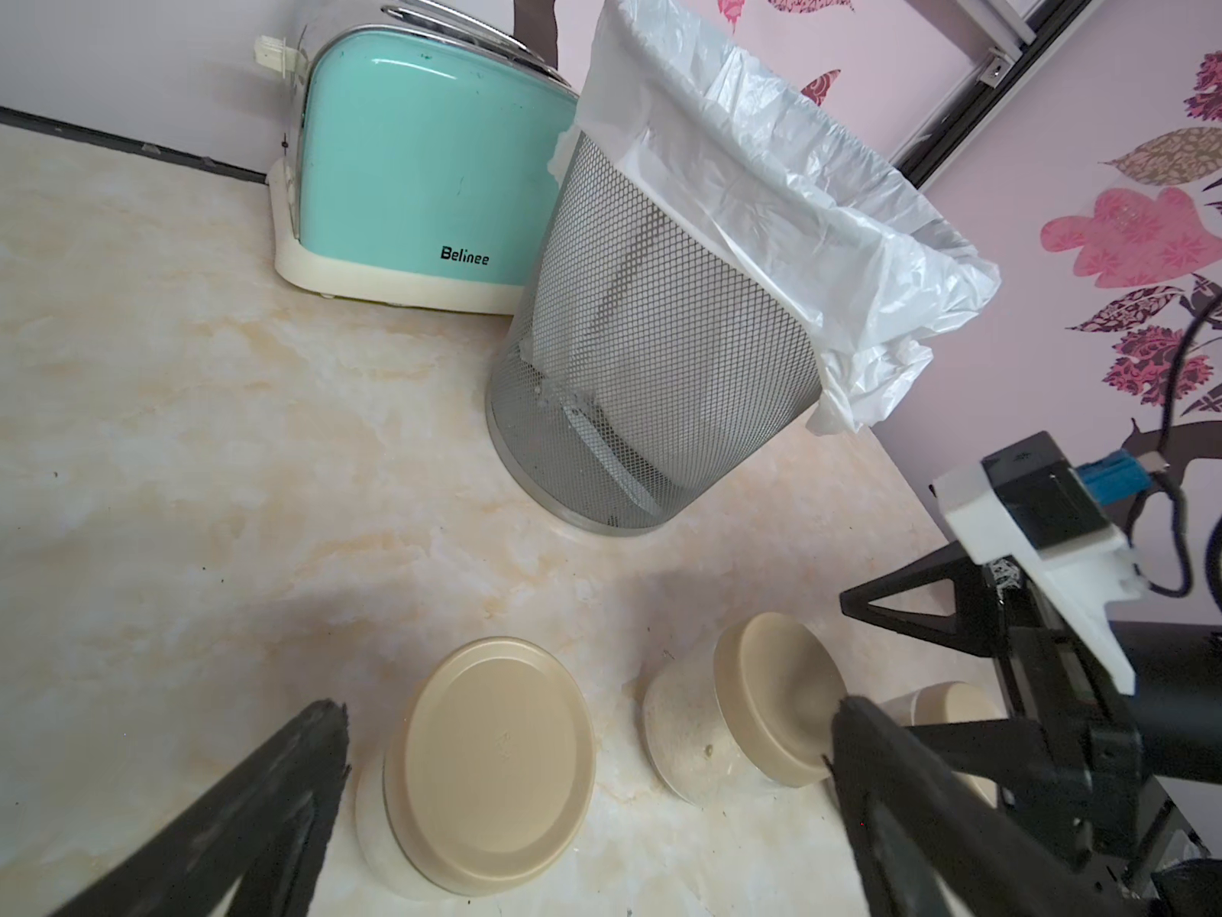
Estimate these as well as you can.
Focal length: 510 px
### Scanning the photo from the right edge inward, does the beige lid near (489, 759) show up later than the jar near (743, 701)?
Yes.

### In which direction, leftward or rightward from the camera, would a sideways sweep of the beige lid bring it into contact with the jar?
Rightward.

